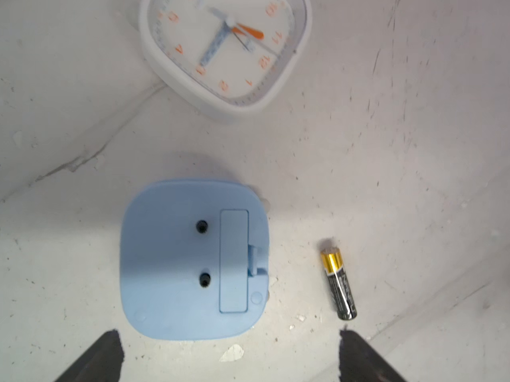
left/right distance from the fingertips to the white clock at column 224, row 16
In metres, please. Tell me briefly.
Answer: Just about 0.005 m left.
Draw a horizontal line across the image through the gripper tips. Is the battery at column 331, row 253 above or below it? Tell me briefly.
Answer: The battery at column 331, row 253 appears above the gripper tips in the image.
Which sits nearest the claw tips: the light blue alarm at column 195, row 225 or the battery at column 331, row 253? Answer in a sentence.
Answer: That would be the light blue alarm.
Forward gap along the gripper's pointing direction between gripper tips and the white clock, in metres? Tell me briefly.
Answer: Looks like 0.128 m.
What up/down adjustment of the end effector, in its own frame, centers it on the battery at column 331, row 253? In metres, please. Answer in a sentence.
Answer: Go 0.037 m down.
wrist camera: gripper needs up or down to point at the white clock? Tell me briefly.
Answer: Needs to go up.
